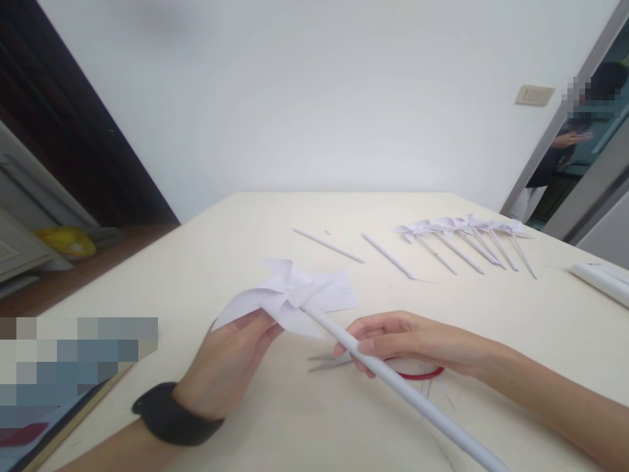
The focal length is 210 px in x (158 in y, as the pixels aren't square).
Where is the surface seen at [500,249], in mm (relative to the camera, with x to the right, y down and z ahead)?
(425, 42, 387)

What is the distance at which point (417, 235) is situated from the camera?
47.8cm

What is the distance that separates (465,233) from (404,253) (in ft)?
0.74

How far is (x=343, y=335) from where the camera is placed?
0.18 m

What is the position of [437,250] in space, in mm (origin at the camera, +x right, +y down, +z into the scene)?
(273, 43, 411)

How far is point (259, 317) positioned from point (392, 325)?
12.6cm

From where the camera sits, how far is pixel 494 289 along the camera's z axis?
28.4 cm

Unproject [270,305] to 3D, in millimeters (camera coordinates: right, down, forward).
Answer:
(-38, 86, 211)

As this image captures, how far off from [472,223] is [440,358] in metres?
0.52

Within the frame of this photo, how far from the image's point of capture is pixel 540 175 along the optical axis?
1.11 meters

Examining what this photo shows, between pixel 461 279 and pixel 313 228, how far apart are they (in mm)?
380

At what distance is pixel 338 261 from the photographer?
40.8 cm

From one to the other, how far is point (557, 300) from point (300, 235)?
0.52m

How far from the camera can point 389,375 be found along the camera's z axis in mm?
153

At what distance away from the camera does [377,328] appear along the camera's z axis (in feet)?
0.64

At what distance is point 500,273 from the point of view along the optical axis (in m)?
0.32

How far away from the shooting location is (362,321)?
0.655 feet
